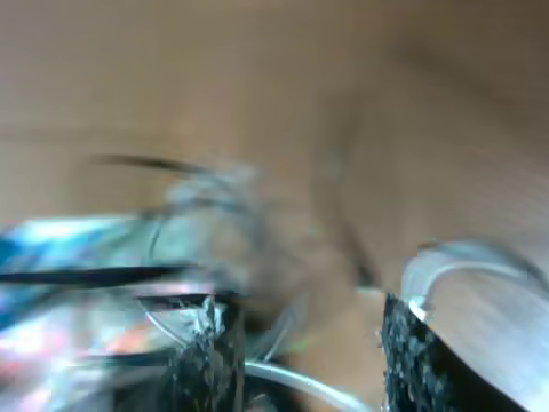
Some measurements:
What's the distance between the surface at (66, 118) and the surface at (243, 198) in inches?
19.6 inches
How far is the surface at (70, 47) away from the surface at (487, 23) in inches?
30.2 inches
Would you say the surface at (376, 85) or the surface at (236, 79) is farther from the camera?
the surface at (236, 79)
If I drew a straight line from the surface at (376, 85) to the surface at (236, 79), how long would it be in inches?
11.2 inches
Could you check which is nearer to the camera, the surface at (66, 118) or the surface at (487, 23)?
the surface at (487, 23)
What's the depth of the surface at (70, 47) in this frame in inches?
28.5 inches
